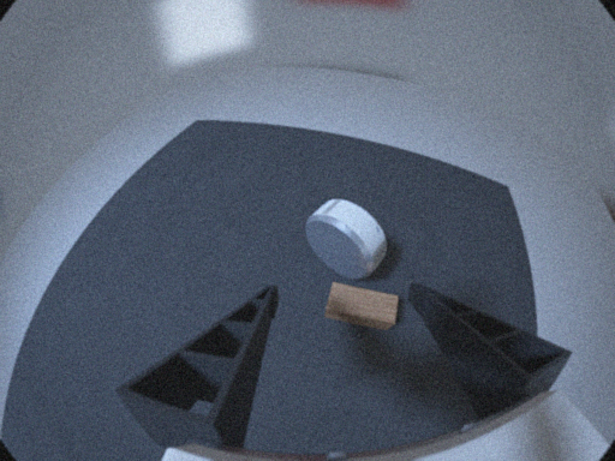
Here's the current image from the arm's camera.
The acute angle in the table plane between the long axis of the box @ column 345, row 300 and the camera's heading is 72°.
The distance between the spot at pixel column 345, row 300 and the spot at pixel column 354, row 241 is 5.9 centimetres.
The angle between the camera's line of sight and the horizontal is 53°.
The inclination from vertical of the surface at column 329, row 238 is 0°.
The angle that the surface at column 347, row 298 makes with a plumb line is 90°.
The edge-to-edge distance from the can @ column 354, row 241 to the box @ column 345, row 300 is 1.2 centimetres.
